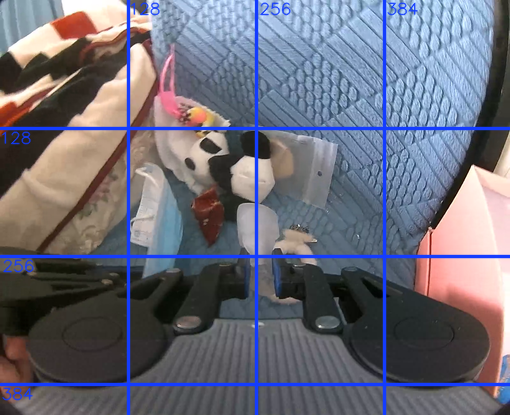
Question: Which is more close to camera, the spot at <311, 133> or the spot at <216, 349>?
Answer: The spot at <216, 349>.

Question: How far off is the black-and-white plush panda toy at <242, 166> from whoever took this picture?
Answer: 257 millimetres.

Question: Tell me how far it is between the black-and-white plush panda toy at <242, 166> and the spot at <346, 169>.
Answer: 114 millimetres.

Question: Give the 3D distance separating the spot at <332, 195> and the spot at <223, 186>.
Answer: 125 millimetres.

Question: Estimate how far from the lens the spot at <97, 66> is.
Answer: 232 millimetres.

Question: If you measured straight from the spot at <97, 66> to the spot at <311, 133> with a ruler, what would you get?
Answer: 301 millimetres.

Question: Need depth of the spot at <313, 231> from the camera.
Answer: 251 millimetres.

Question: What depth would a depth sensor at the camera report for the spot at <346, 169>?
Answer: 242 millimetres.

